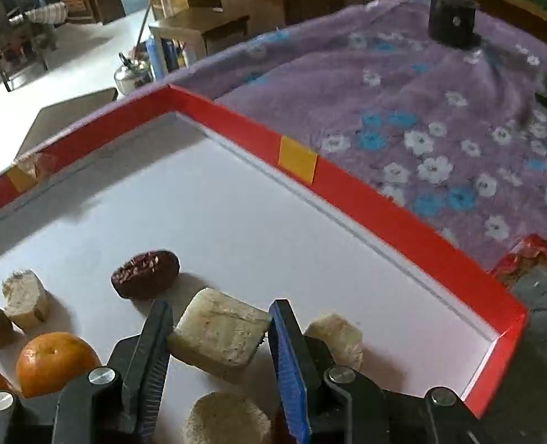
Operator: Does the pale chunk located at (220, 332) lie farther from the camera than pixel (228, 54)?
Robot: No
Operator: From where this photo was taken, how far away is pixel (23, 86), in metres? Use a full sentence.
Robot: The distance from the camera to pixel (23, 86) is 2.076 m.
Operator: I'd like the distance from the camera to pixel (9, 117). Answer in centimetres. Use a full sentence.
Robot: Pixel (9, 117) sits 176.9 cm from the camera.
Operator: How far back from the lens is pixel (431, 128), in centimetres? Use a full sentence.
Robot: Relative to the camera, pixel (431, 128) sits at a depth of 23.4 cm.
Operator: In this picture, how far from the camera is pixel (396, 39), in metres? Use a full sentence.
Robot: The distance between the lens and pixel (396, 39) is 0.339 m.
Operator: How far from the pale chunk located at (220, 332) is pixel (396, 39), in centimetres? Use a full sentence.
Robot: The 3D distance between pixel (396, 39) and the pale chunk located at (220, 332) comes to 37.6 cm.
